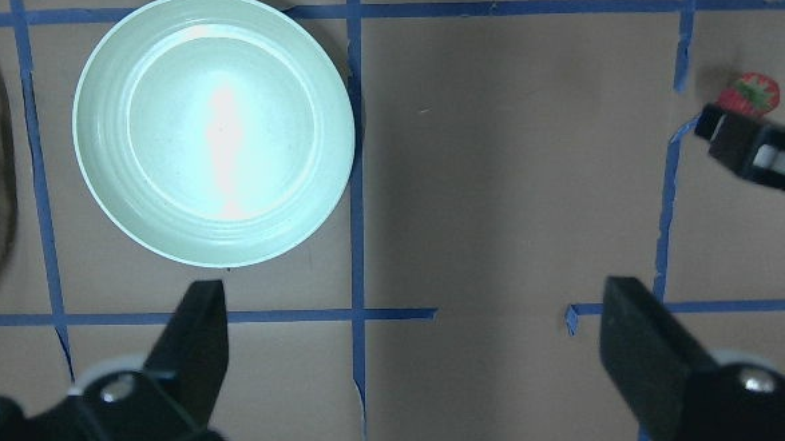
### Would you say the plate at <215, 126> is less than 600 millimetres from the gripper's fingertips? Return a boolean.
True

